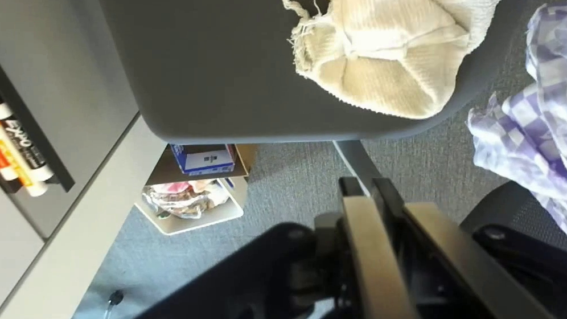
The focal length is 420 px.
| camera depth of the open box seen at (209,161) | 1434 mm |
